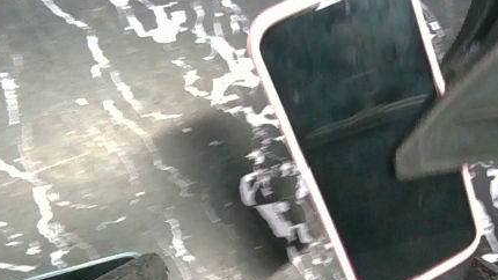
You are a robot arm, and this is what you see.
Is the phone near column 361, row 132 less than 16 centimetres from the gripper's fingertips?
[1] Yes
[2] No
1
